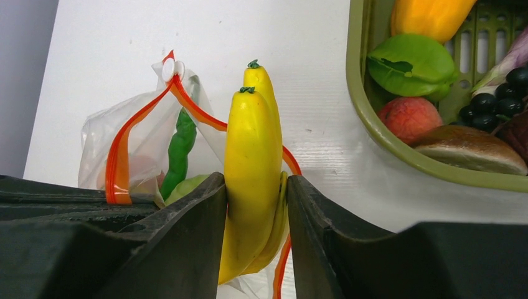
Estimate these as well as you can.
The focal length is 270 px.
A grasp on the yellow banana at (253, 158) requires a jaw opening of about 1.0 inches.
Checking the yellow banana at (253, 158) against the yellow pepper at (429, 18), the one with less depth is the yellow banana.
